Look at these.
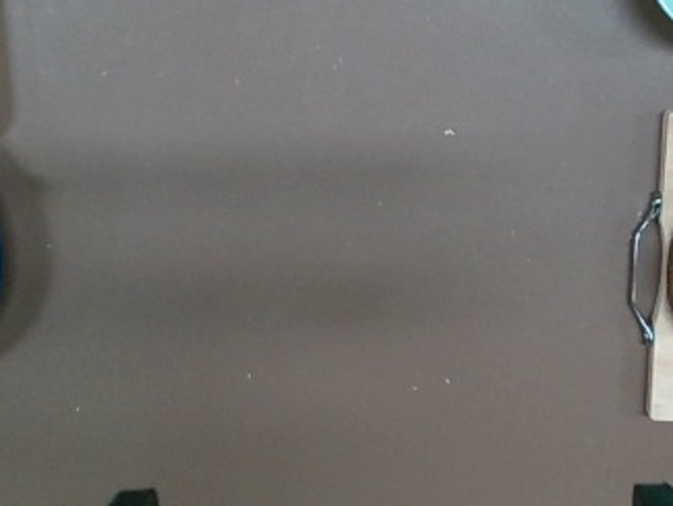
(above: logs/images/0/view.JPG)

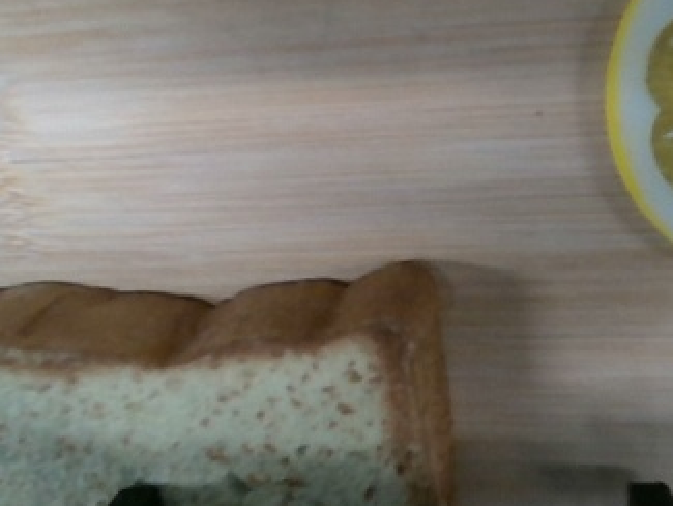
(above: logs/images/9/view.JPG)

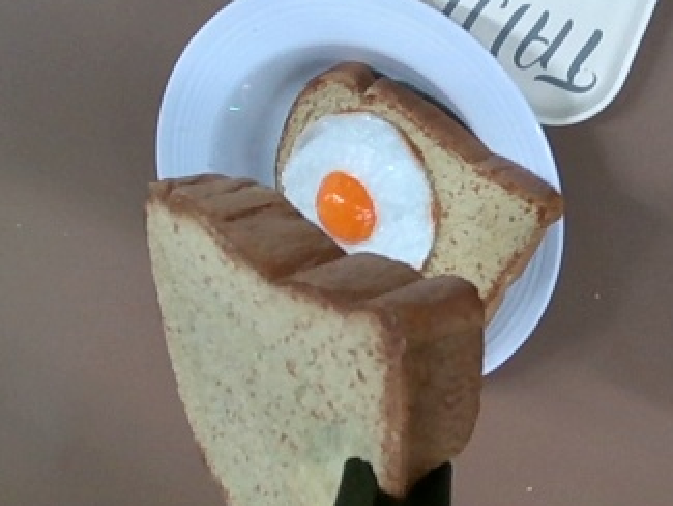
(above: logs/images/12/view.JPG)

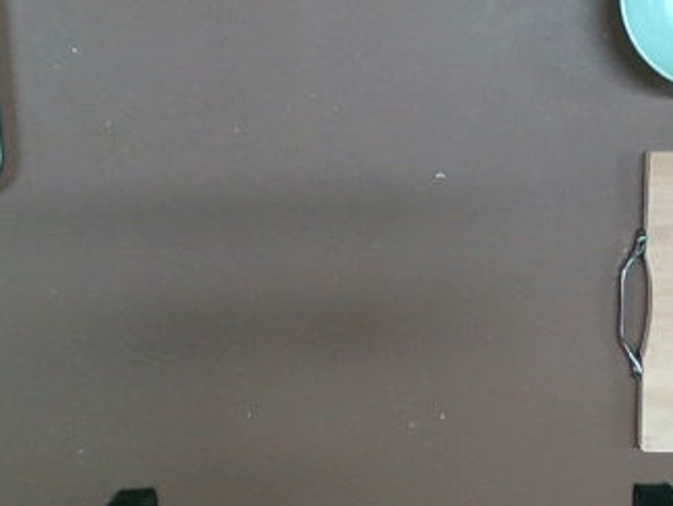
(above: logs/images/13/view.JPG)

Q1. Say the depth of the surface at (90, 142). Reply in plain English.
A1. 0.642 m.

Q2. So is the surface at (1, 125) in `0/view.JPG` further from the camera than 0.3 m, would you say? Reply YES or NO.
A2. YES

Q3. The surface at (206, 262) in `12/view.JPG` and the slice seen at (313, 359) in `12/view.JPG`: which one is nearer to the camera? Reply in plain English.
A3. The slice seen at (313, 359) in `12/view.JPG` is closest.

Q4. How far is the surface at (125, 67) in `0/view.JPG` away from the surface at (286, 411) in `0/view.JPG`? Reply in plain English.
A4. 0.290 m

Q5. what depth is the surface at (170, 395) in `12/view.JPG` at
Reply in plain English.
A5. Roughly 0.569 m from the viewpoint.

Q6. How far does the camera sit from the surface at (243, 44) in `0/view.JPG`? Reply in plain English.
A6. 0.586 m.

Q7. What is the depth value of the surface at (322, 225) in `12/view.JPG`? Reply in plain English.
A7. Estimated at 0.400 m.

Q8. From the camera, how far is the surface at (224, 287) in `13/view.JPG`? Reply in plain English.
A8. Estimated at 0.649 m.

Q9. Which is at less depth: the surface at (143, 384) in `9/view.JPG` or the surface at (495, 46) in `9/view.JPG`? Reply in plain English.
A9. The surface at (495, 46) in `9/view.JPG` sits closer.

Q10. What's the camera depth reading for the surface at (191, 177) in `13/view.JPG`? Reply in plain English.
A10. 0.634 m, roughly.

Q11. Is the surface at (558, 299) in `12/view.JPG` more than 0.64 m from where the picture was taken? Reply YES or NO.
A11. NO

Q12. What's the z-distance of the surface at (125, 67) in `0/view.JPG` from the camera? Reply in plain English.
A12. Its depth is about 0.606 m.

